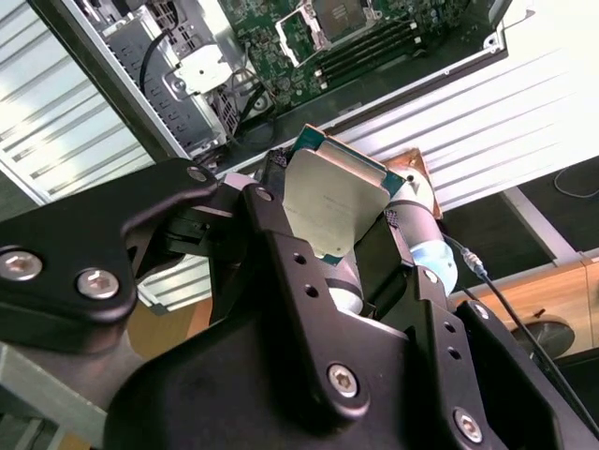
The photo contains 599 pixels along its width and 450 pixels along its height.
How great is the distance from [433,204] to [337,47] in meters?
0.321

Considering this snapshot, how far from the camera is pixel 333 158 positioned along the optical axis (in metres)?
0.143

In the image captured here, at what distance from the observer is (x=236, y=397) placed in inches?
2.34

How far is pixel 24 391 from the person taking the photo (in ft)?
0.197

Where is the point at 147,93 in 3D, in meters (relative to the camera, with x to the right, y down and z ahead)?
(-0.203, -0.174, 0.494)

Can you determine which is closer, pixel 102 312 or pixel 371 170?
pixel 102 312

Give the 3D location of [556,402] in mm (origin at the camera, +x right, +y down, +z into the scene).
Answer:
(61, 42, 86)

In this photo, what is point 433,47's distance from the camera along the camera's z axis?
505mm

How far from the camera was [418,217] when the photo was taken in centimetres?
55.9

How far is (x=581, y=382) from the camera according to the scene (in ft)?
3.296

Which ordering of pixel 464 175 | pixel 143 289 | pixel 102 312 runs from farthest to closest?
pixel 143 289 > pixel 464 175 > pixel 102 312

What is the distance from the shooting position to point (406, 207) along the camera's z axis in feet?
1.902

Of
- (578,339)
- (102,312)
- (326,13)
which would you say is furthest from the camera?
(578,339)

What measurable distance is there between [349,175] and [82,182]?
2.314ft

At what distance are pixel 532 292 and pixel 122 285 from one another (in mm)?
1163

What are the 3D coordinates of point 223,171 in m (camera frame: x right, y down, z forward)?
(-0.100, -0.069, 0.491)

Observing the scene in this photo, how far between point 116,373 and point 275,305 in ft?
0.103

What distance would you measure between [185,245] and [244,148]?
1.423 feet

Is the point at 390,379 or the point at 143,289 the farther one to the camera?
the point at 143,289

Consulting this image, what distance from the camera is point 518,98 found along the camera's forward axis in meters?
0.591

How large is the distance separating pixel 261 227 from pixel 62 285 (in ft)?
0.153

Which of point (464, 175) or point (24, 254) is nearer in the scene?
point (24, 254)

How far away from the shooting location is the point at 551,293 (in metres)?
1.001
